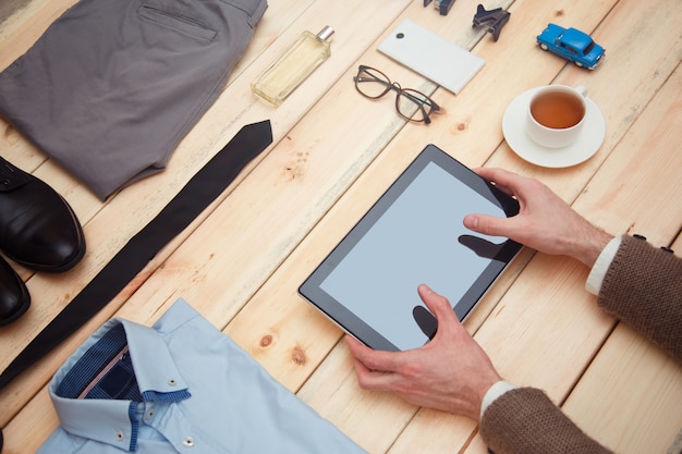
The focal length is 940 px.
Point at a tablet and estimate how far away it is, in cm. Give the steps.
Pixel: (414, 254)
Endpoints: (340, 326), (490, 184)
Size in the image = √((490 - 340)² + (326 - 184)²) = 207 px
Real size ≈ 26.4 cm
Depth = focal length × real size / size in the image = 940 × 26.4 / 207 = 119.9 cm
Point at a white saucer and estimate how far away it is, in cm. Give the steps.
Pixel: (551, 154)
Endpoints: (502, 129), (600, 143)
Size in the image = √((600 - 502)² + (143 - 129)²) = 99 px
Real size ≈ 13.5 cm
Depth = focal length × real size / size in the image = 940 × 13.5 / 99 = 128.2 cm
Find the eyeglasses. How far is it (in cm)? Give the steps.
Pixel: (403, 96)
Endpoints: (357, 74), (430, 113)
Size in the image = √((430 - 357)² + (113 - 74)²) = 83 px
Real size ≈ 12.1 cm
Depth = focal length × real size / size in the image = 940 × 12.1 / 83 = 137.0 cm
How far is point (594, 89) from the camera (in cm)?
133.3
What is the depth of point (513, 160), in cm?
129.8
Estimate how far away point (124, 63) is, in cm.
142.2
